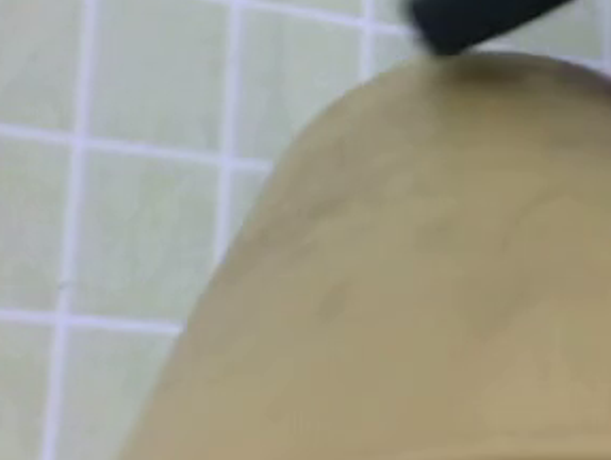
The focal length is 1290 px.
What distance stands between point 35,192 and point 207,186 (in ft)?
0.154

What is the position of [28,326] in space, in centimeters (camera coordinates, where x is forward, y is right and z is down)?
(34.2, -7.1, 2.5)

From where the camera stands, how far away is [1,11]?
1.182ft

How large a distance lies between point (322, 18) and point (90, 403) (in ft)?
0.438

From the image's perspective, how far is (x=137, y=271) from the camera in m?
0.354

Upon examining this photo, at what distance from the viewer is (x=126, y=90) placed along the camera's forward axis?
0.366 meters

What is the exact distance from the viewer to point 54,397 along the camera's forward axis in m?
0.339

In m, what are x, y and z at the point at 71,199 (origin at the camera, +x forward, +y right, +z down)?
(0.353, -0.063, -0.008)

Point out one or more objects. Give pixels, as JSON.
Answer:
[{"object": "cup", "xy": [507, 386]}]

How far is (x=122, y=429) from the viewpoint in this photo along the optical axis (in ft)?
1.123

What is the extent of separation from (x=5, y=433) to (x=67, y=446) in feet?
0.051

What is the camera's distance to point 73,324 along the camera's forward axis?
0.345 metres

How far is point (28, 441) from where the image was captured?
33.5 centimetres

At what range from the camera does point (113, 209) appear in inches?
14.01
